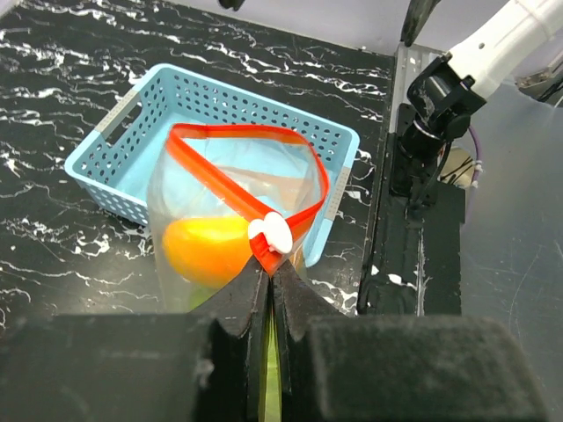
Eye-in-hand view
Operator: Which is nearest the camera out of pixel column 100, row 214 and pixel column 367, row 329?
Robot: Pixel column 367, row 329
Operator: Find the distance between pixel column 411, row 267 and the camera.
Robot: About 450 mm
Operator: Pixel column 488, row 232 or pixel column 546, row 345, which one's closer?
Robot: Pixel column 546, row 345
Operator: distance from camera to pixel column 494, row 220?
Robot: About 502 mm
